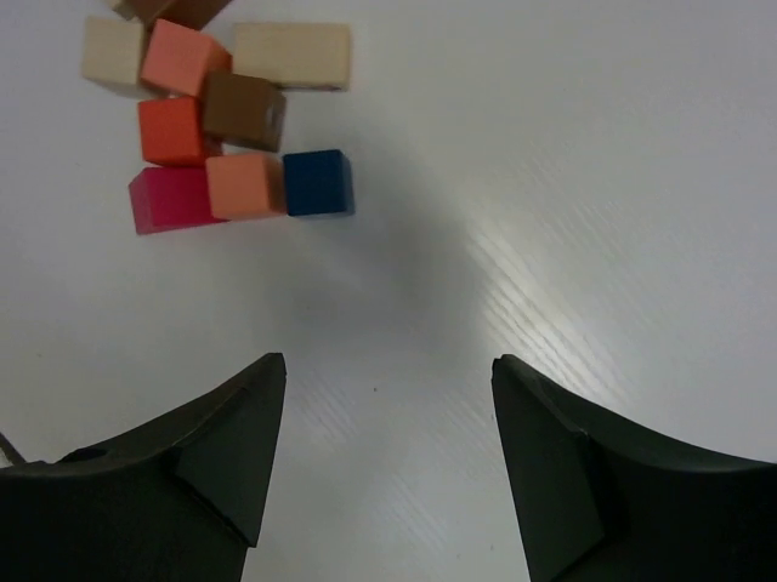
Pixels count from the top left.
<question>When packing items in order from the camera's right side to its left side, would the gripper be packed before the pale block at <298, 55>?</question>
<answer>yes</answer>
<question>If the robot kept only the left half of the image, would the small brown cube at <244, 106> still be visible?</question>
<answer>yes</answer>
